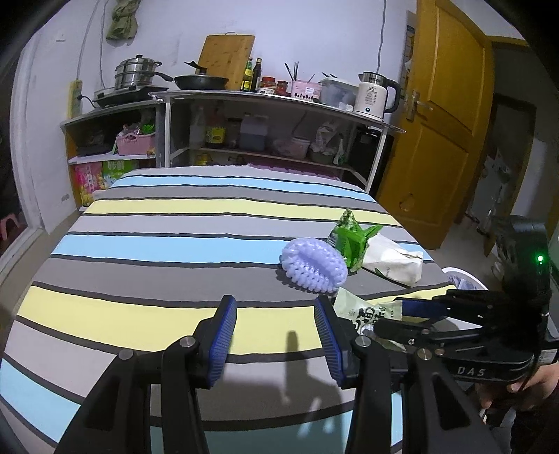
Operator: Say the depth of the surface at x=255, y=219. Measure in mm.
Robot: approx. 304mm
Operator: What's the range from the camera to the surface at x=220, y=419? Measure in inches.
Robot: approx. 4.0in
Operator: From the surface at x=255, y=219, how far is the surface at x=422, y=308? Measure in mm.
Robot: approx. 241mm
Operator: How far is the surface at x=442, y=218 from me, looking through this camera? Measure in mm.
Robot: approx. 1240mm
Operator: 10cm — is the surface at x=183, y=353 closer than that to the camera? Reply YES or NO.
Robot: YES
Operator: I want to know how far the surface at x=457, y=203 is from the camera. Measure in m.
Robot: approx. 1.168m
